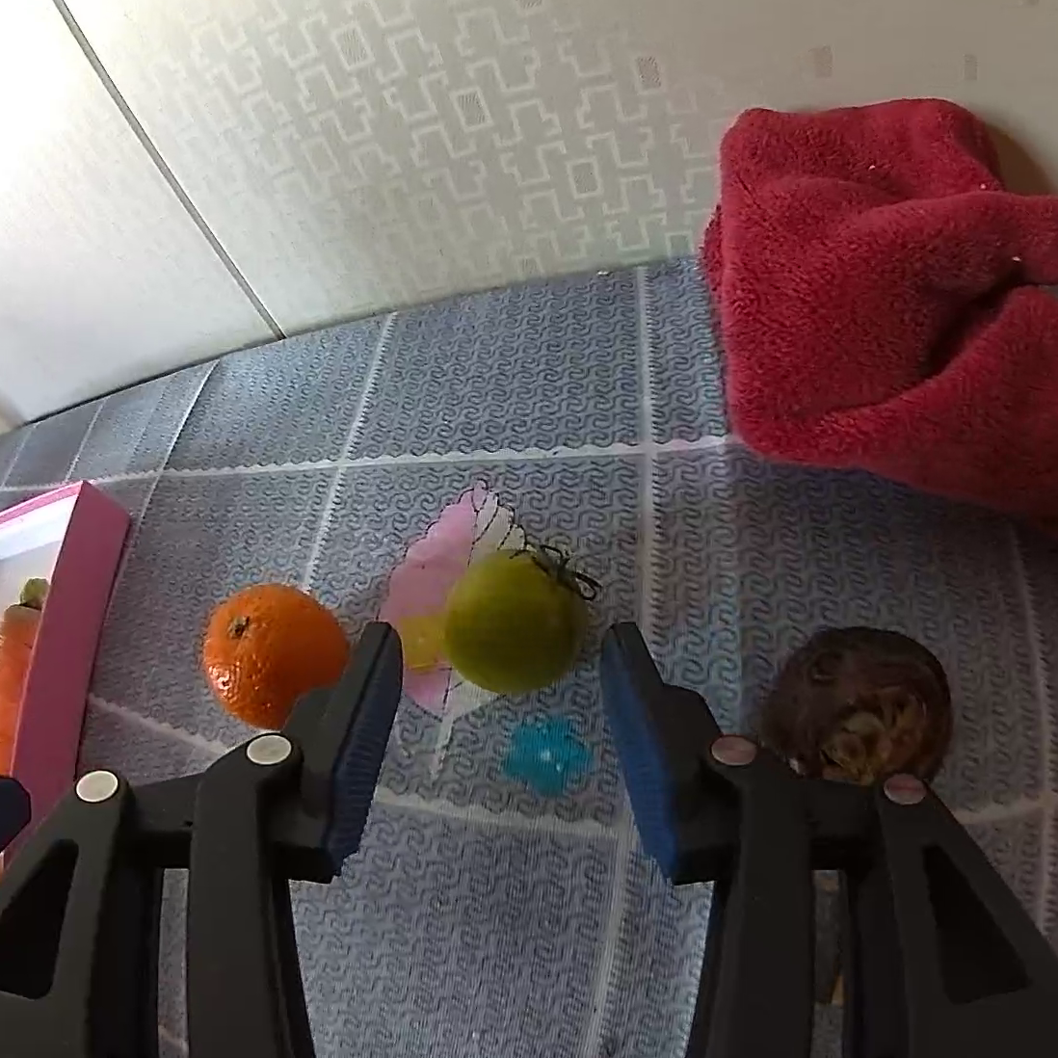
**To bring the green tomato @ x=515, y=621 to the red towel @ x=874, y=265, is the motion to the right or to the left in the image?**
Right.

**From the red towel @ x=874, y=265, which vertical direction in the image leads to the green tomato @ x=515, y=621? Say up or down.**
Down.

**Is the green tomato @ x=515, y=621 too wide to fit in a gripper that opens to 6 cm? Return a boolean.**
False

